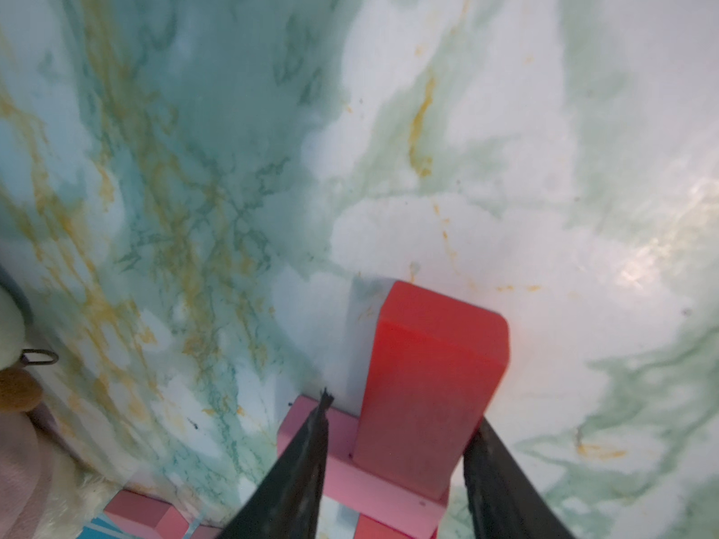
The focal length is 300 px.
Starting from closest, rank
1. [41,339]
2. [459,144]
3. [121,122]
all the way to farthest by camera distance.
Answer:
[459,144] → [121,122] → [41,339]

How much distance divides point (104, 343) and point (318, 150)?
15.1 cm

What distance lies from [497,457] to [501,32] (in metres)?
0.086

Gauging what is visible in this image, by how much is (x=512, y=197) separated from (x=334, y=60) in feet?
0.151

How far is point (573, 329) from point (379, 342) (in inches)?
1.86

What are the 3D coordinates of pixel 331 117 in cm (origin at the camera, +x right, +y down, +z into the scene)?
(-0.6, -3.2, 6.7)

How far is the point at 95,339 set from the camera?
6.24 inches

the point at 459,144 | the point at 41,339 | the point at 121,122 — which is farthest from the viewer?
the point at 41,339

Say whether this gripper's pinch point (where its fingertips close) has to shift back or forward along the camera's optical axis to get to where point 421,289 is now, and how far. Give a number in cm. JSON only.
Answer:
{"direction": "back", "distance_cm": 2.1}

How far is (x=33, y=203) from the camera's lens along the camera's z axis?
0.123m

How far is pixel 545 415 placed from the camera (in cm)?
8.4

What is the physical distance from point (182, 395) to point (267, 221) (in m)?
0.111

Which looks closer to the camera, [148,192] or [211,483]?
[148,192]

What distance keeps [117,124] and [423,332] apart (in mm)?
99

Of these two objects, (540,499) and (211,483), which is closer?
(540,499)

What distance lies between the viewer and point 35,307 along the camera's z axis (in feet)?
0.539

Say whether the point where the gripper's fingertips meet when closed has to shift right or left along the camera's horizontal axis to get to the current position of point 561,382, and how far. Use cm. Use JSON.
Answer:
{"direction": "right", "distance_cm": 4.4}

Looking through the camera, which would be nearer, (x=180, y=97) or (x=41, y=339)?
(x=180, y=97)

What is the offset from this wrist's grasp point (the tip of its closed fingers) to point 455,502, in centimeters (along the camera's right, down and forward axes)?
(2.8, 3.9, 2.1)

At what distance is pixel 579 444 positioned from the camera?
8.5 centimetres

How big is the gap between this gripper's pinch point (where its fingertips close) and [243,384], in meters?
0.065

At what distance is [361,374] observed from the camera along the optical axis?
0.101 meters

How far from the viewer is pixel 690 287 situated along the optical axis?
5.6 centimetres

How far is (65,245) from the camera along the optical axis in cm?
12.9

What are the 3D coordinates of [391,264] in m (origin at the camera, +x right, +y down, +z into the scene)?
(0.009, -0.001, 0.078)

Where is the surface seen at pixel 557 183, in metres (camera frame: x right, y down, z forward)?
(0.040, -0.016, 0.057)

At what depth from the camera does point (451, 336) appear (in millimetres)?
66
